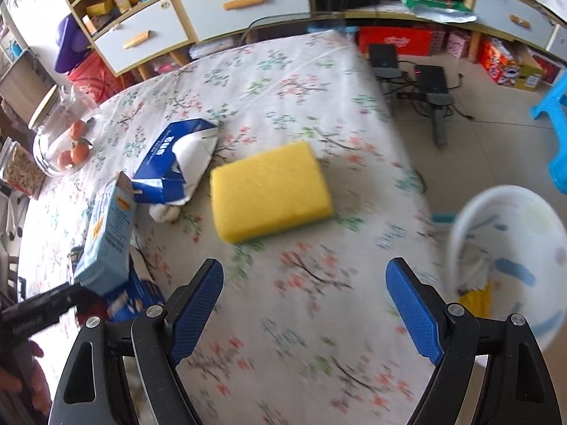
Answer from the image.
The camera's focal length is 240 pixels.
Before the grasp: does the yellow sponge at 274,191 fit within a 6 centimeters grip aperture? Write 1 for yes and 0 for no.
0
